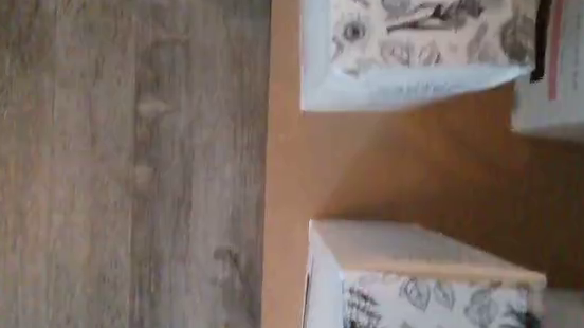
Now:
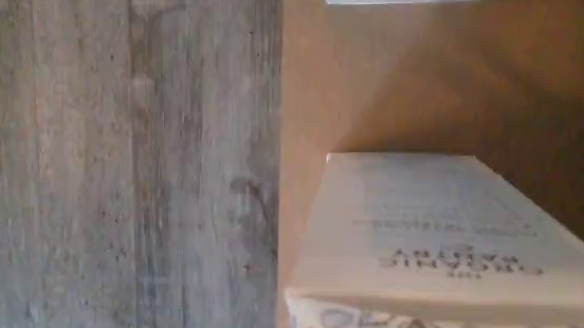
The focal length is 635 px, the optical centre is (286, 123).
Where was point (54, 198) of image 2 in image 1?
[61, 268]
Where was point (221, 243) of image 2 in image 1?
[203, 304]
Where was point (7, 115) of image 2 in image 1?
[25, 197]
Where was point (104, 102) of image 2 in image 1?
[109, 185]
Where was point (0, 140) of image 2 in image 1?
[17, 218]
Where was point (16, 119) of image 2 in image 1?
[33, 200]
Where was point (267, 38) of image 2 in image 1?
[245, 135]
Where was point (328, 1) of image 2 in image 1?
[302, 108]
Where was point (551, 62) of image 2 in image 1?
[458, 154]
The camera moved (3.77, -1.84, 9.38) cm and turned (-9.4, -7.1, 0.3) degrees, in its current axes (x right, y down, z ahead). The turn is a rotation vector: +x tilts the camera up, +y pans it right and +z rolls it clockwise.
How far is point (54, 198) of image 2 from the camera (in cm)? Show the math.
Same point in image 1: (61, 268)
Lens distortion: small
With the camera's turn undone = (61, 268) rotated by (9.4, 7.1, -0.3) degrees = (151, 159)
Parallax in x = 151 - 54 = 97 px
Pixels from centre = 151 - 286 = -135 px
Depth = (focal length * move right - pixels from centre * move ahead) / parallax = (635 * 3.77 - (-135) * 9.38) / 97 = (2393.95 - (-1266.3)) / 97 = 3660.25 / 97 = 37.7 cm
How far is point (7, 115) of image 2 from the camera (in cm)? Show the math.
Same point in image 1: (25, 197)
Lens distortion: small
With the camera's turn undone = (25, 197) rotated by (9.4, 7.1, -0.3) degrees = (114, 93)
Parallax in x = 114 - 7 = 107 px
Pixels from centre = 114 - 286 = -172 px
Depth = (focal length * move right - pixels from centre * move ahead) / parallax = (635 * 3.77 - (-172) * 9.38) / 107 = (2393.95 - (-1613.36)) / 107 = 4007.31 / 107 = 37.5 cm
